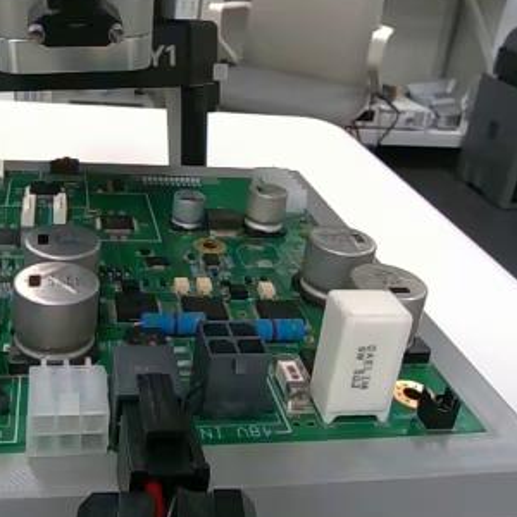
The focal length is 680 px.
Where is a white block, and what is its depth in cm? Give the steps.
Position in the image: (361, 352)
Endpoints: (349, 415), (373, 291)
Size in pixels = √((373 - 349)² + (415 - 291)²) = 126 px
Actual size ≈ 2.4 cm
Distance = focal length · actual size / size in pixels = 680 · 2.4 / 126 = 13.0 cm
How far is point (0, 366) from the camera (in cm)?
13.6
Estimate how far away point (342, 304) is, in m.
0.124
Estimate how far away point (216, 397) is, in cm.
12.5
